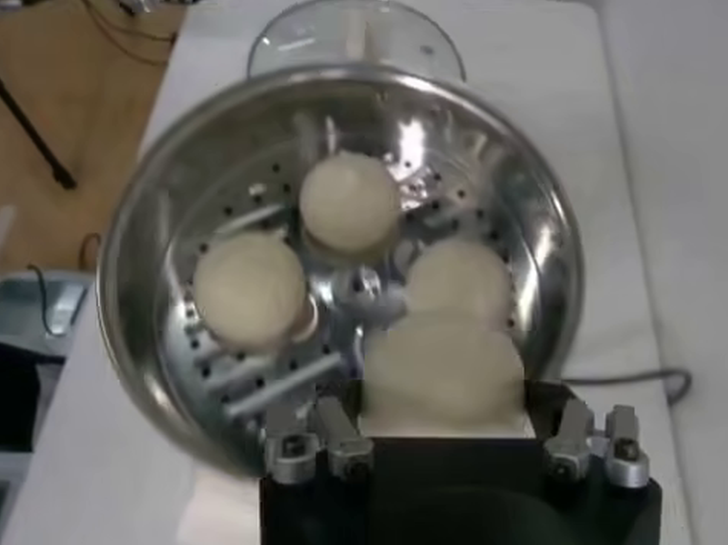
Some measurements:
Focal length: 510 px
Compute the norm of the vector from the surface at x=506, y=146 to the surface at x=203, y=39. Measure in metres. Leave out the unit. 0.523
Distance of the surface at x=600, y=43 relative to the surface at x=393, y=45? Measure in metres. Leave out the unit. 0.307
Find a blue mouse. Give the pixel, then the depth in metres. Not in view.
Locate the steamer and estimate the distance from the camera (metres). x=140, y=248, 0.347 meters
